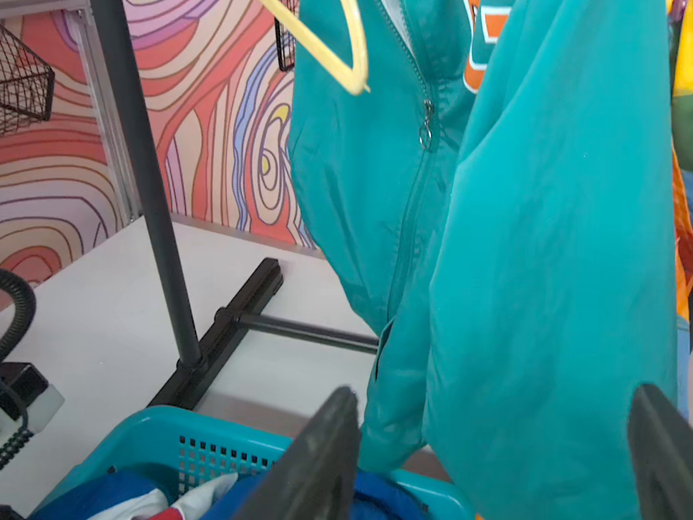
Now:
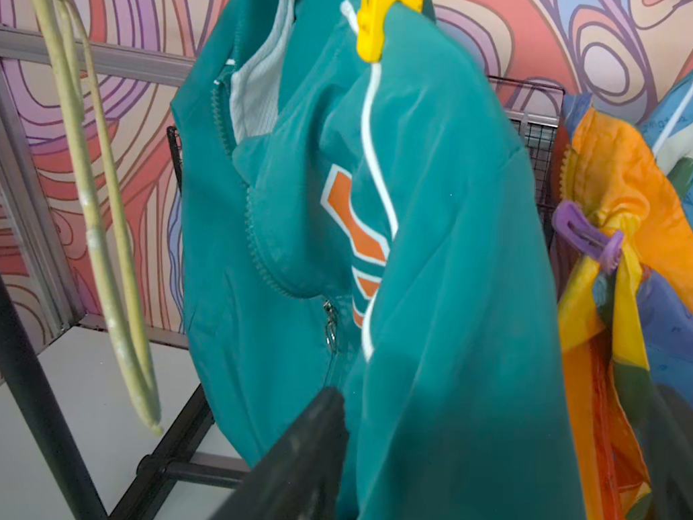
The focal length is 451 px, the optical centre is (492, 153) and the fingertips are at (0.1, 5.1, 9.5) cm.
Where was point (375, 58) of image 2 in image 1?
out of view
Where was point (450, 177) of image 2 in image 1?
out of view
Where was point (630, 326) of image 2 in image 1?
[691, 54]
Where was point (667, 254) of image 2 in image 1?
out of view
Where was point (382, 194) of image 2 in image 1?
out of view
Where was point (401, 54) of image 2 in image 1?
out of view
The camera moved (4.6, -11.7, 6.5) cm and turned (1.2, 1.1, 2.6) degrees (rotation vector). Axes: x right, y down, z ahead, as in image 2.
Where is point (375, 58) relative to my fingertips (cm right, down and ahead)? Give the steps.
Match in image 1: out of view, so can't triangulate
Depth ≈ 15.4 cm
Right of the camera ≈ -4.0 cm
Down from the camera ≈ -3.0 cm
Offset = (right, down, depth) - fingertips = (-4.0, -3.0, 15.4) - (0.1, 5.1, 9.5) = (-4.1, -8.1, 5.9) cm
Between the fingers? no
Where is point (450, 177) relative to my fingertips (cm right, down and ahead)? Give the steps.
Match in image 1: out of view, so can't triangulate
Depth ≈ 11.0 cm
Right of the camera = (x - centre x) · depth / focal length = (450 - 492) · 11.0 / 451 = -1.0 cm
Down from the camera = (y - centre y) · depth / focal length = (177 - 153) · 11.0 / 451 = 0.6 cm
Offset = (right, down, depth) - fingertips = (-1.0, 0.6, 11.0) - (0.1, 5.1, 9.5) = (-1.1, -4.5, 1.5) cm
Between the fingers? no
